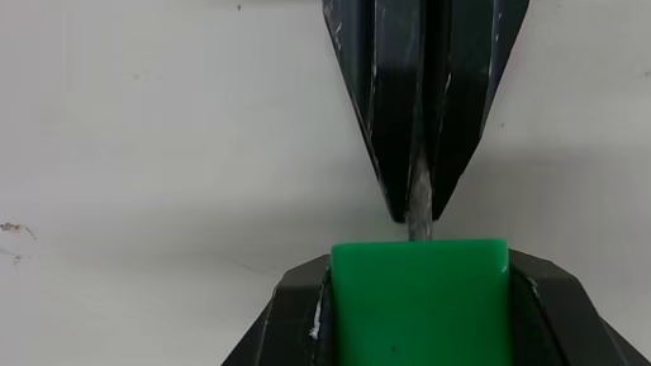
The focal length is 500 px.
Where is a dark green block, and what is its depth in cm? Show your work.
Pixel: (419, 307)
Opposite edges: (337, 336), (508, 329)
Size in pixels = √((508 - 337)² + (336 - 329)²) = 171 px
True size ≈ 2.7 cm
Depth = focal length × true size / size in pixels = 500 × 2.7 / 171 = 7.9 cm
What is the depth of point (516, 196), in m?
0.099
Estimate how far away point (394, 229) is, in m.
0.100
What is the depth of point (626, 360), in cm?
6.2
